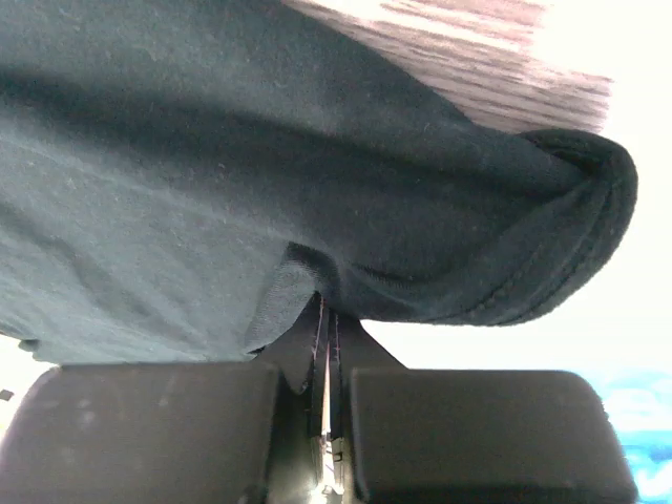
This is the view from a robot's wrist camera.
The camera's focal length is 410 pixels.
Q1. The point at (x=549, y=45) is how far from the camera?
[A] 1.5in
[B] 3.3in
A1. B

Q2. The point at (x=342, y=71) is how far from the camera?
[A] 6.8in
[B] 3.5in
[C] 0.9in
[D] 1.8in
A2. B

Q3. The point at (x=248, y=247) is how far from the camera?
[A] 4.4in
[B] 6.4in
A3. B

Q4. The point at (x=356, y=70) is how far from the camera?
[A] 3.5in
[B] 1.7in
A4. A

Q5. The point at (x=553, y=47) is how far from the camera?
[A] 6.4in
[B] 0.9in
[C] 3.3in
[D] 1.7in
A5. C

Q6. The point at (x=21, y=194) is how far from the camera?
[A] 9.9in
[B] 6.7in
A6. B

